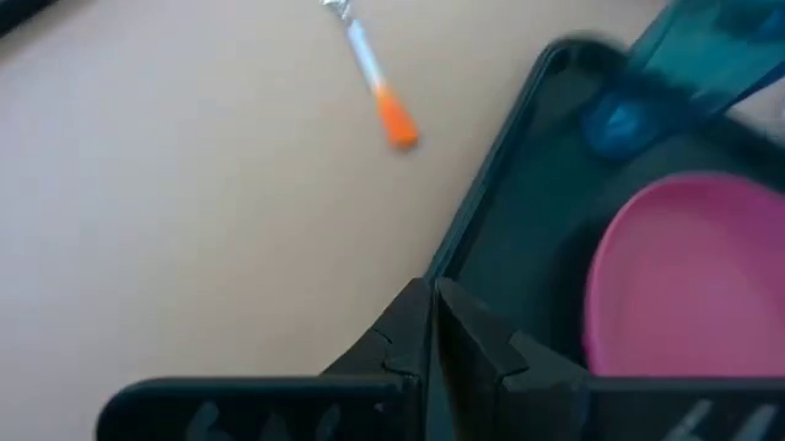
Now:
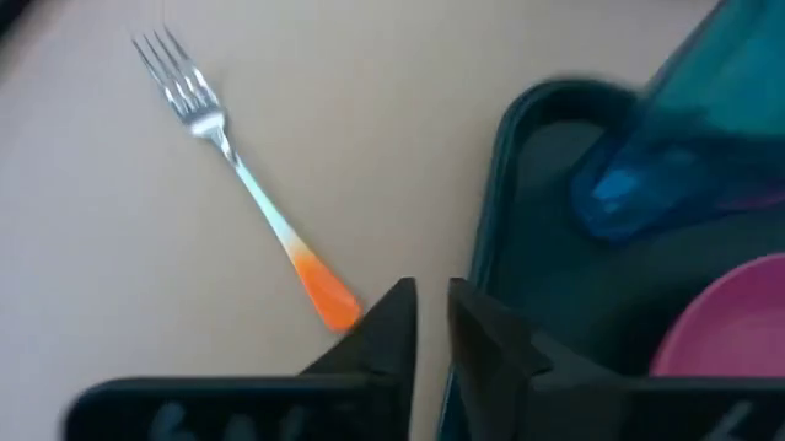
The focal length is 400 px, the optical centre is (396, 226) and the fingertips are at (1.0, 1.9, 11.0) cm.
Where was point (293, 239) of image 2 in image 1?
[380, 79]
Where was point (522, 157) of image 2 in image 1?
[541, 94]
